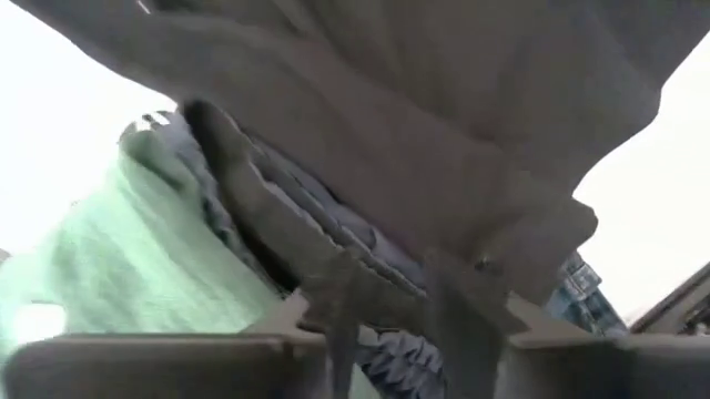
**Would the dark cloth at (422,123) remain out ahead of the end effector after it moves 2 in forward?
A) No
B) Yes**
B)

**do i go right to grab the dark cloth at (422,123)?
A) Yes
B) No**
A)

